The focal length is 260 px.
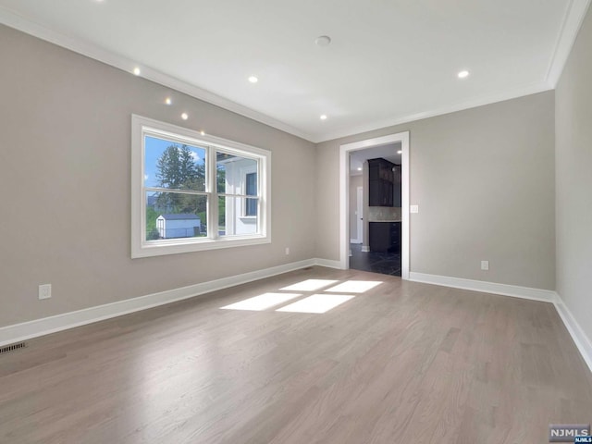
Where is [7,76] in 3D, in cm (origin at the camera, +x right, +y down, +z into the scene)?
(-242, -122, 219)

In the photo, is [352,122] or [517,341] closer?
[517,341]

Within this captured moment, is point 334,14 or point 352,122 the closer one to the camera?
point 334,14

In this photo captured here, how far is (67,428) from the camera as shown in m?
1.31

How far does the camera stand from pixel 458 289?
12.5 feet

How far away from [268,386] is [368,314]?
1.55 meters

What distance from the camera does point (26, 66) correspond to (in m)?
2.27

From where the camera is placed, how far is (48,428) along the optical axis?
1.31 m

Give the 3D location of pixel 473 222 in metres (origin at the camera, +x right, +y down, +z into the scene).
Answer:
(2.55, 0.01, 3.74)

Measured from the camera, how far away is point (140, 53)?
106 inches

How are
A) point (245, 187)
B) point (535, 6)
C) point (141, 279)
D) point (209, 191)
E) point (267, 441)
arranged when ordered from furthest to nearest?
point (245, 187) → point (209, 191) → point (141, 279) → point (535, 6) → point (267, 441)

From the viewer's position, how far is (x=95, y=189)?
2.66 metres

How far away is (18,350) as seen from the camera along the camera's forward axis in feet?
6.87

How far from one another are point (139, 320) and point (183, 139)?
2240 millimetres

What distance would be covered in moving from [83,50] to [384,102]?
3612 millimetres

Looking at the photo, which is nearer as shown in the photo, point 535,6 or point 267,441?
point 267,441

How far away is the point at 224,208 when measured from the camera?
4.02 metres

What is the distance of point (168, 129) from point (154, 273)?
5.75ft

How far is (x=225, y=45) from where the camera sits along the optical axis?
2566 mm

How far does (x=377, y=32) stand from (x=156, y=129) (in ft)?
8.57

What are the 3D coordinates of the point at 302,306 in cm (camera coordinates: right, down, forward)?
(7, 101, 310)

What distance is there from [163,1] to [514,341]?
13.2 feet

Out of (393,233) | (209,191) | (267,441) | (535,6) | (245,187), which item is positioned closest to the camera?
(267,441)
